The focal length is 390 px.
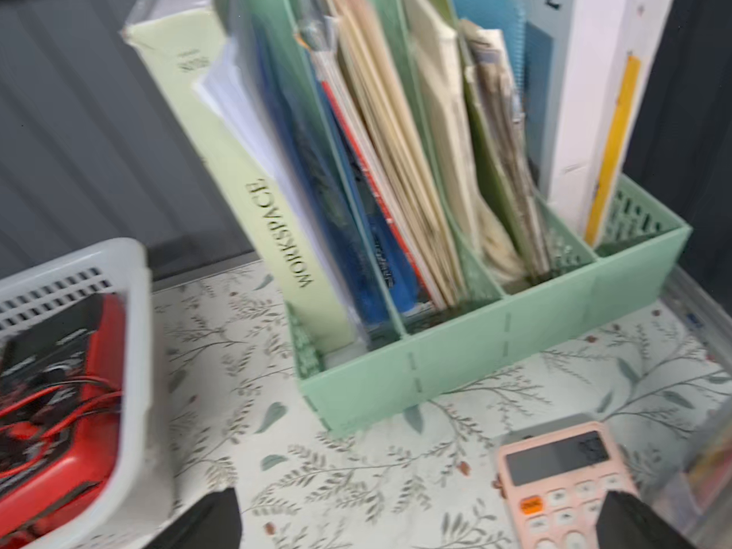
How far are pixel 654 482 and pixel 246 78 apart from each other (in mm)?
366

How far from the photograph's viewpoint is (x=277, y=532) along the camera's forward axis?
1.016 feet

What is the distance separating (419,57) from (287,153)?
0.114m

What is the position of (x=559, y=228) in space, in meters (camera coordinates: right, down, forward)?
(0.177, -0.039, 0.332)

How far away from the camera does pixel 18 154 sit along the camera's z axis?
0.449m

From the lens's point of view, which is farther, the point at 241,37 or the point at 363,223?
the point at 363,223

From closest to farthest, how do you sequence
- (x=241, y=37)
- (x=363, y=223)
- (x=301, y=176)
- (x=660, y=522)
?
1. (x=660, y=522)
2. (x=241, y=37)
3. (x=301, y=176)
4. (x=363, y=223)

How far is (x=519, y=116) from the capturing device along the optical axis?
0.251 meters

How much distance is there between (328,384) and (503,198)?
0.194 m

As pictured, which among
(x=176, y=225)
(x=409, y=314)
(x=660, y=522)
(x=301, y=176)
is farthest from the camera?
(x=176, y=225)

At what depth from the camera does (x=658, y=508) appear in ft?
0.707

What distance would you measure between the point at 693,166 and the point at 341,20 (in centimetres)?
35.4

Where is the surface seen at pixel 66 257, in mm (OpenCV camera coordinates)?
(-284, -13, 424)

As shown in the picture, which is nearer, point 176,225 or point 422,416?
point 422,416

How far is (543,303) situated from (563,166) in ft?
0.385

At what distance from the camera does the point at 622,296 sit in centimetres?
32.2

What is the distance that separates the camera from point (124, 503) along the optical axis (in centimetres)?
25.6

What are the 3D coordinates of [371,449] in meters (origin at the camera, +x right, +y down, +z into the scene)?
(0.007, 0.143, 0.333)

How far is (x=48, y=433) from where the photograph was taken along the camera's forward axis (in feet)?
0.901

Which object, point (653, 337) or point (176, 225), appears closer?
point (653, 337)

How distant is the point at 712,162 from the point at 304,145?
364 mm

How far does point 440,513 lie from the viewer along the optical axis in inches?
11.23

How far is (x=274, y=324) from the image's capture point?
0.455 meters
